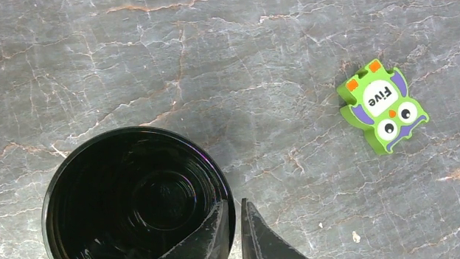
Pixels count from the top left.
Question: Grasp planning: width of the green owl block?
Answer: 5.3 centimeters

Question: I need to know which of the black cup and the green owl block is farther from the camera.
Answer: The green owl block

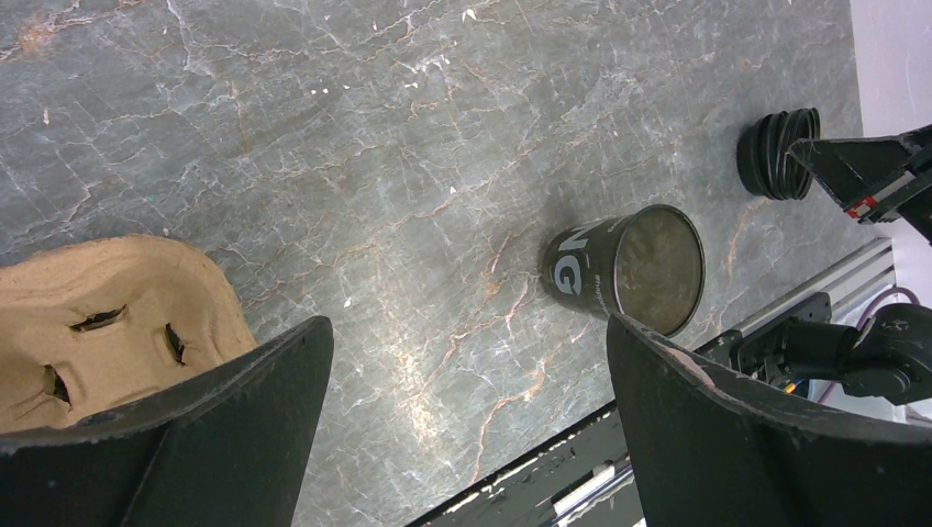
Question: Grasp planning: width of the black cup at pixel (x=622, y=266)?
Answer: 6.7 centimeters

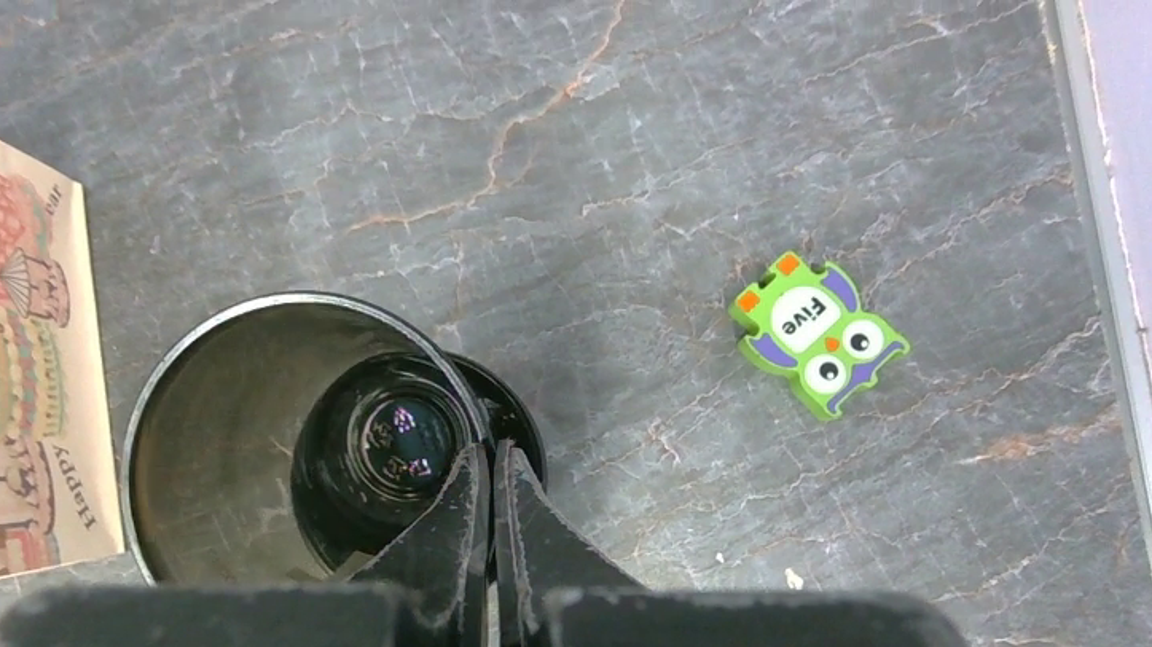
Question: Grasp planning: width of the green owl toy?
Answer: 6.7 centimeters

